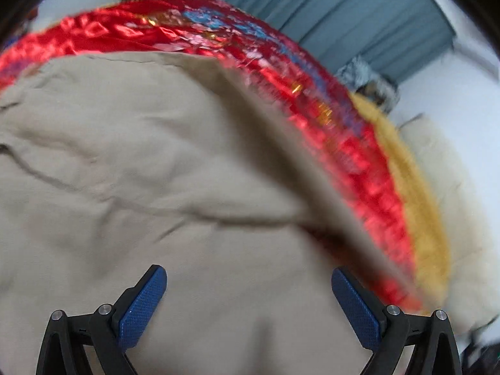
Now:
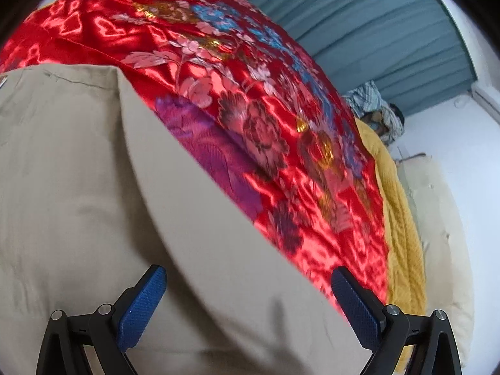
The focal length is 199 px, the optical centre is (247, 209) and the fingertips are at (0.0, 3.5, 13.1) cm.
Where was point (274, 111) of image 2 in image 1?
[271, 79]
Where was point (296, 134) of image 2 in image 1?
[293, 94]
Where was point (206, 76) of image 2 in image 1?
[214, 57]
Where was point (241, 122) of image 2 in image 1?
[246, 86]
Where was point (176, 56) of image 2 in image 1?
[189, 45]
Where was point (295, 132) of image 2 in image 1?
[292, 93]
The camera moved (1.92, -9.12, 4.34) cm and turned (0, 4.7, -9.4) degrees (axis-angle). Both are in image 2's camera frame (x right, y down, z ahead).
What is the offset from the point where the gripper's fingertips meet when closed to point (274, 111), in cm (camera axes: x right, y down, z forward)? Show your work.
In image 1: (271, 79)
Lens distortion: too large to triangulate
Depth ≈ 29.0 cm
Right of the camera ≈ 4.4 cm
Down from the camera ≈ -15.7 cm
Offset = (right, down, depth) - fingertips = (4.4, -15.7, 29.0) - (0.0, 3.5, 13.1) = (4.4, -19.2, 15.9) cm
Between the fingers? no
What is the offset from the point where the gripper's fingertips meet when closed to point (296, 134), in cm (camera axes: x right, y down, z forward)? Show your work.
In image 1: (293, 94)
Lens distortion: too large to triangulate
Depth ≈ 31.7 cm
Right of the camera ≈ 8.5 cm
Down from the camera ≈ -12.8 cm
Offset = (right, down, depth) - fingertips = (8.5, -12.8, 31.7) - (0.0, 3.5, 13.1) = (8.5, -16.3, 18.6) cm
Between the fingers? no
